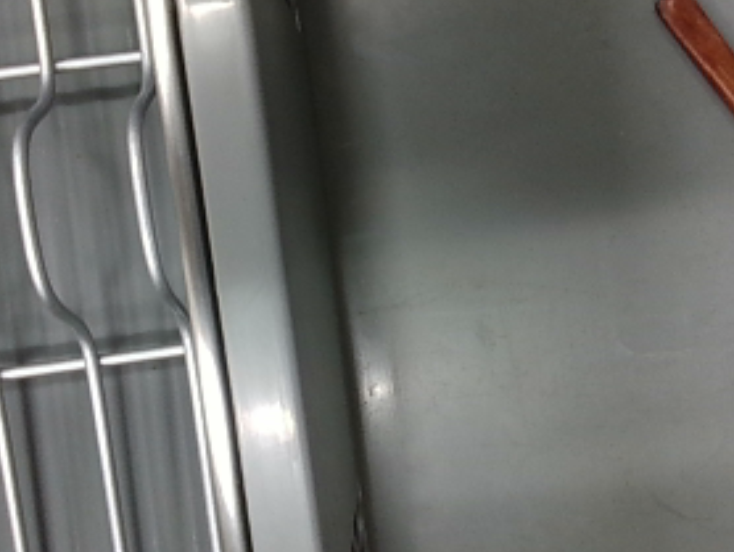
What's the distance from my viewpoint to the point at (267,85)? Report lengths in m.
approximately 0.184 m

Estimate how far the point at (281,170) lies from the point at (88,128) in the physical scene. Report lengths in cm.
approximately 10.5 cm

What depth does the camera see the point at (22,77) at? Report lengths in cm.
approximately 26.3 cm

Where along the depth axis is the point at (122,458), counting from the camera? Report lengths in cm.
approximately 26.7 cm

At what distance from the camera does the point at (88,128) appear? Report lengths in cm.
approximately 26.3 cm

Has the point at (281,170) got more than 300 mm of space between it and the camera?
nope

